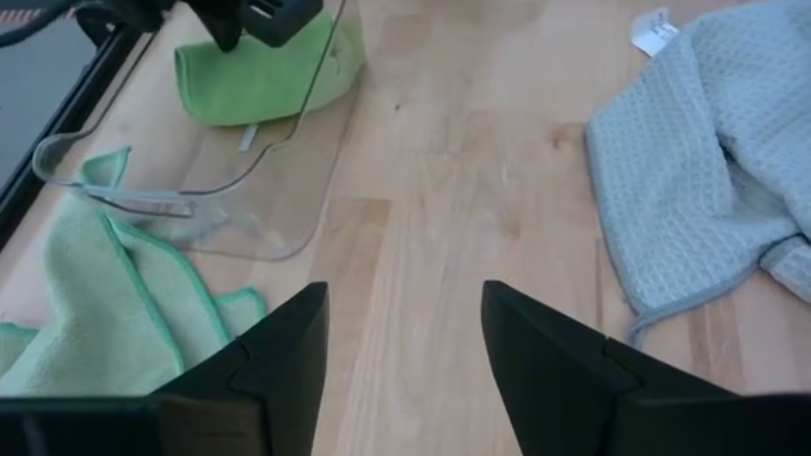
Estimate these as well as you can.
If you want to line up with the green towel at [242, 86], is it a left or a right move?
left
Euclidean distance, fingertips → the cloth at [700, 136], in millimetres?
267
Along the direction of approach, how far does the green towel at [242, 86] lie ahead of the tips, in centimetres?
30.3
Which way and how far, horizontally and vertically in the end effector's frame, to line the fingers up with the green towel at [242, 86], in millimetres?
left: 116 and up: 36
